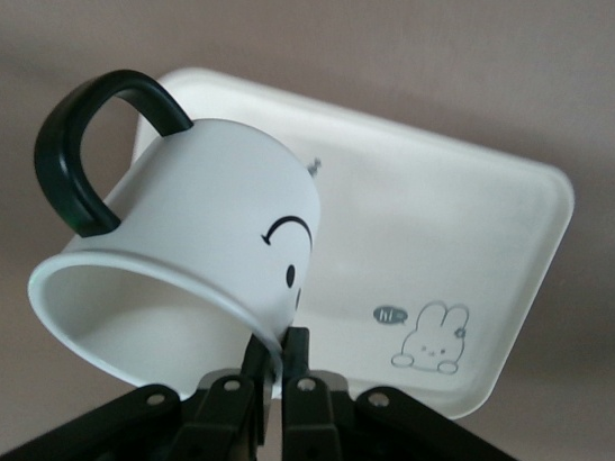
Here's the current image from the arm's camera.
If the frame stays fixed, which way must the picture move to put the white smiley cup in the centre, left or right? Right.
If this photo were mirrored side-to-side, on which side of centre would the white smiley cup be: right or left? Right.
